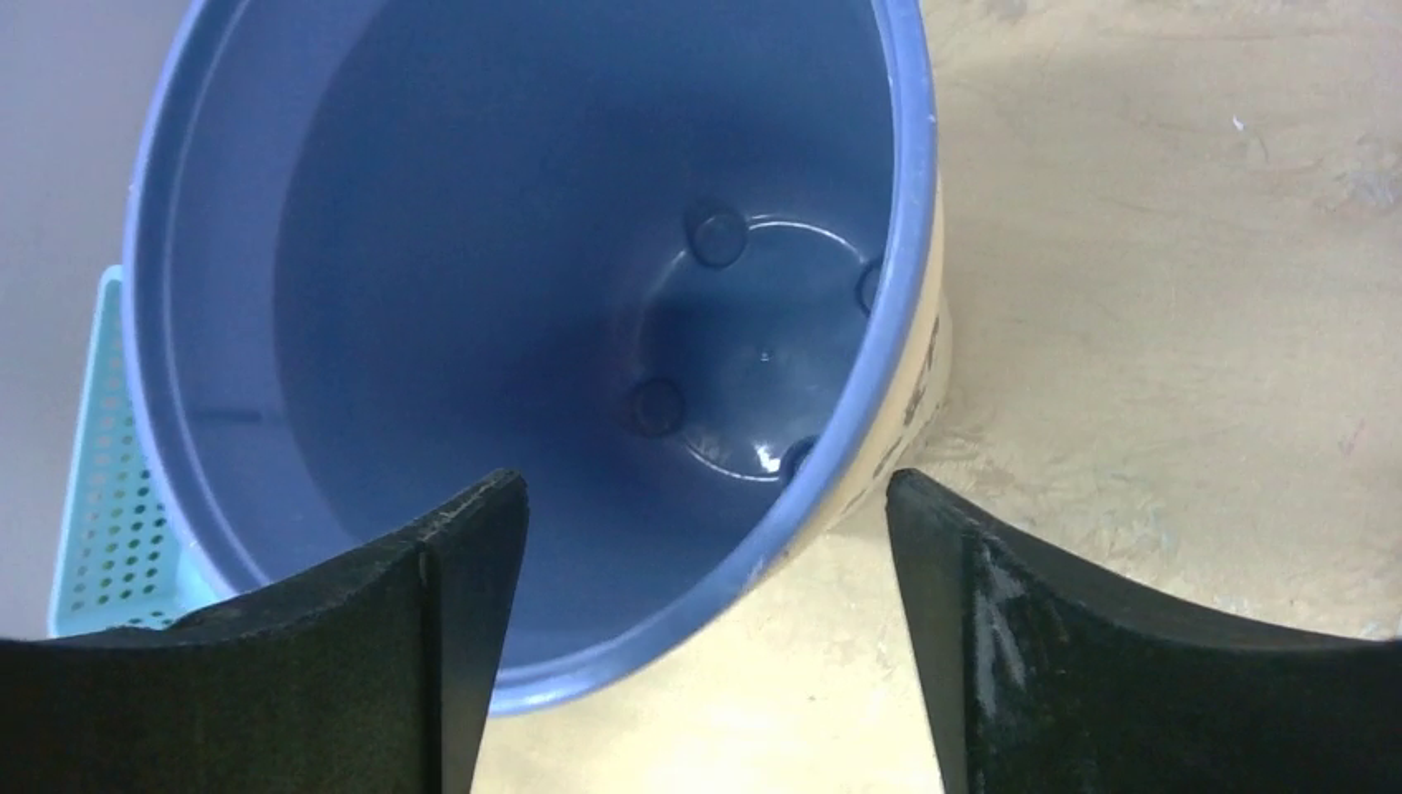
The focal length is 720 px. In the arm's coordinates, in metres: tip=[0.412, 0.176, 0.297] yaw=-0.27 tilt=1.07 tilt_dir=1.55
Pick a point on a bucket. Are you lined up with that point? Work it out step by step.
Bucket: pixel (533, 230)
Spot straight below the gripper: (921, 489)
Gap right in the picture ≈ -0.151 m
Gap up in the picture ≈ 0.122 m
Picture right, in the arm's axes = (cos(yaw), sin(yaw)) = (cos(-0.27), sin(-0.27)) = (0.964, -0.267)
Picture up, in the arm's axes = (-sin(yaw), cos(yaw)) = (0.267, 0.964)
Move = gap right × picture right + gap up × picture up = -0.151 × (0.964, -0.267) + 0.122 × (0.267, 0.964) = (-0.113, 0.158) m
Goal = tip + move = (0.412, 0.176) + (-0.113, 0.158) = (0.299, 0.334) m
Length of the move = √((-0.113)² + 0.158²) = 0.194 m
Lined up (within 0.02 m)? 0.194 ≥ 0.02, so no
